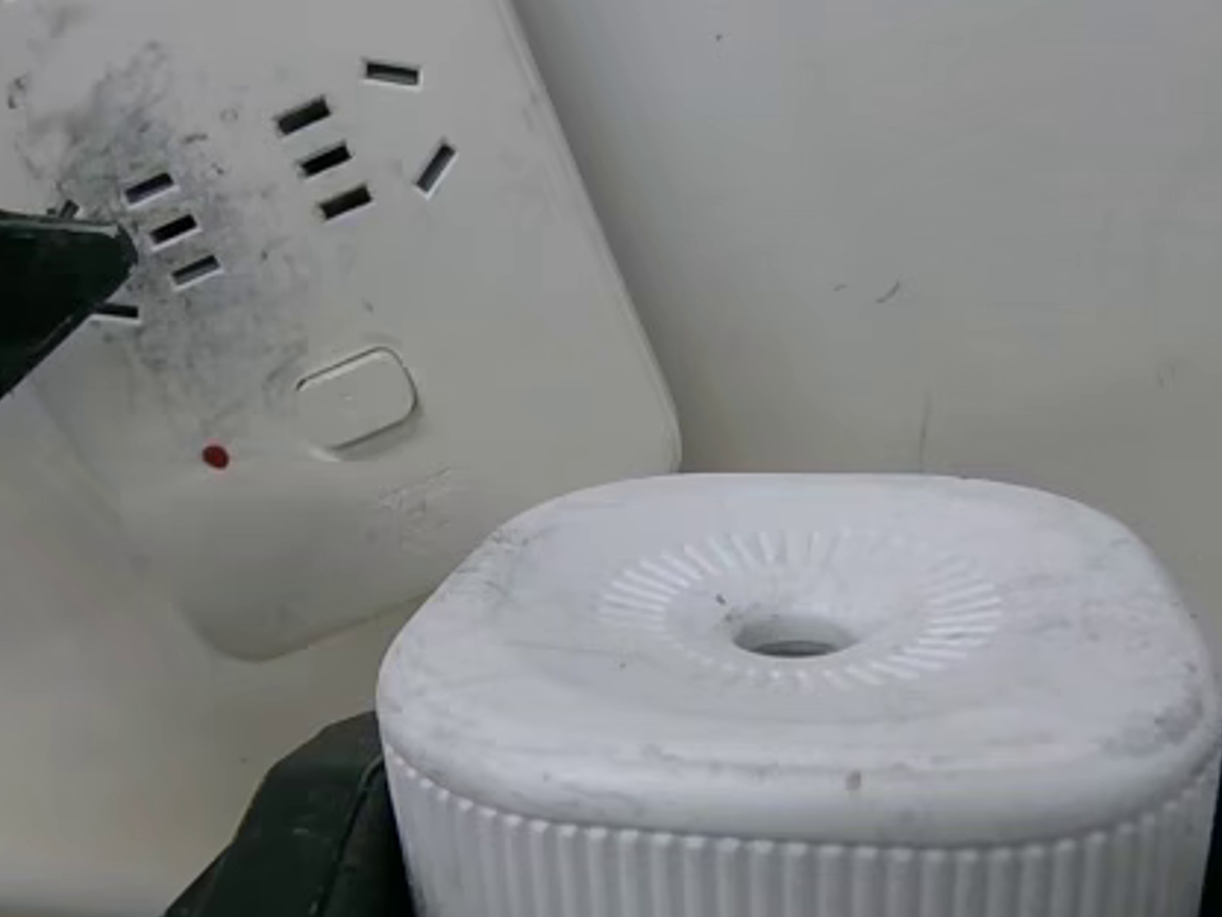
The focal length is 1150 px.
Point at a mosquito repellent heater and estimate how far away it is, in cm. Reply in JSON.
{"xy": [788, 780], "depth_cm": 6.1}
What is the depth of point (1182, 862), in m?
0.068
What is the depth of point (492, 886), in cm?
6.7
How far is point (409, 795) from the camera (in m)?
0.071
